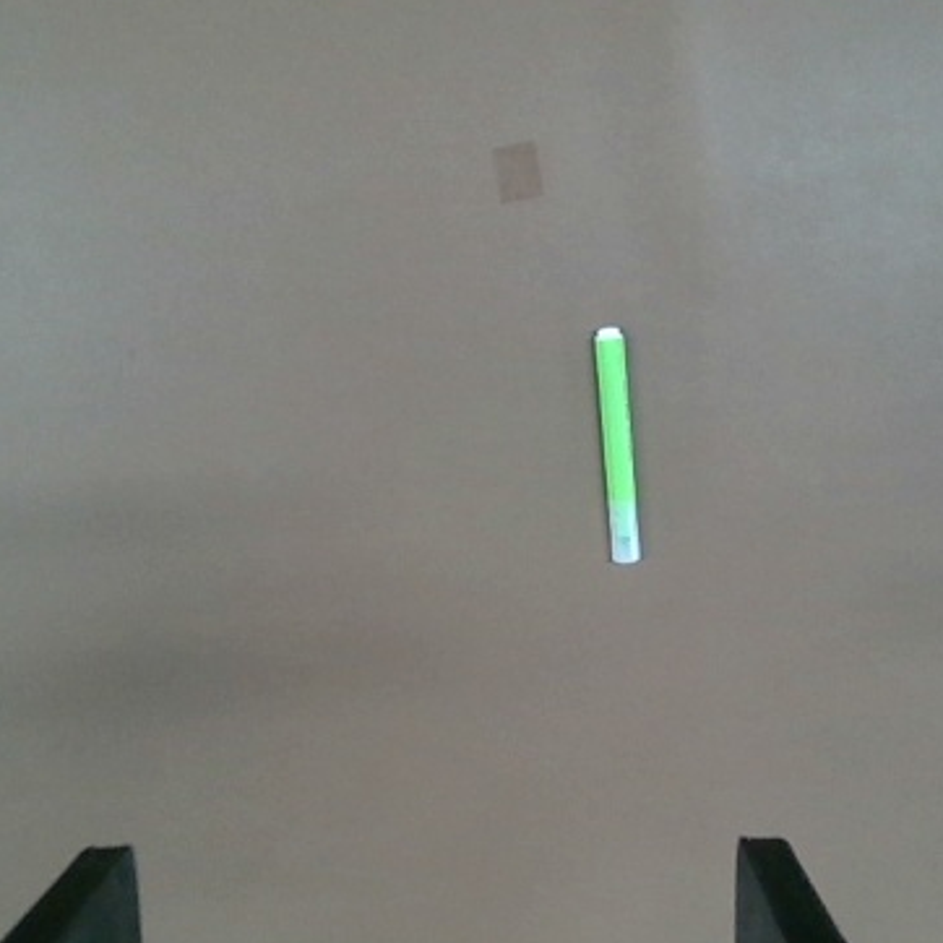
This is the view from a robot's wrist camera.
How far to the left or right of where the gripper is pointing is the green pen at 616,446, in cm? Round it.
About 7 cm to the right.
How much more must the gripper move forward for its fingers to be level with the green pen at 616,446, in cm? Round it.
Approximately 41 cm.
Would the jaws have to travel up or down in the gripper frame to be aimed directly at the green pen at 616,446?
Go up.
